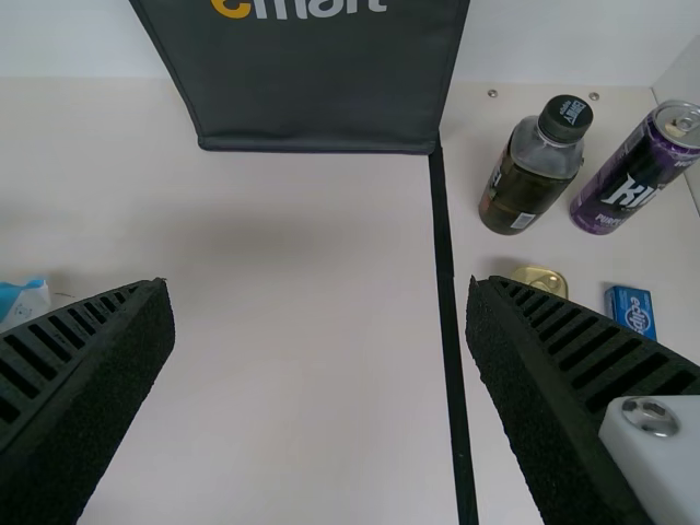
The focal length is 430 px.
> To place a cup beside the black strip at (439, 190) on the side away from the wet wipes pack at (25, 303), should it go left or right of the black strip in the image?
right
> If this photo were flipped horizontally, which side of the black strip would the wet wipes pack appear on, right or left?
right
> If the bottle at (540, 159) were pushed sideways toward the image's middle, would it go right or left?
left
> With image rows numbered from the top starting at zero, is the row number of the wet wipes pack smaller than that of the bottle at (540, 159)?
no
